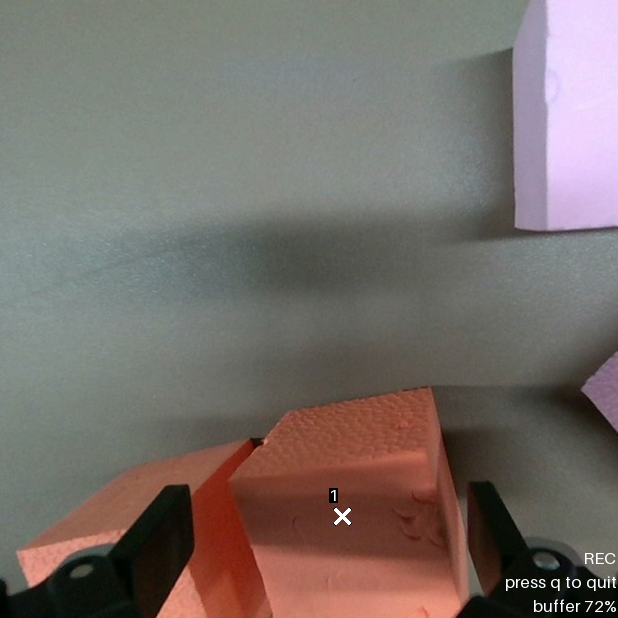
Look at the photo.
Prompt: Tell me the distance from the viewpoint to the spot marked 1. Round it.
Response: About 14 cm from the camera.

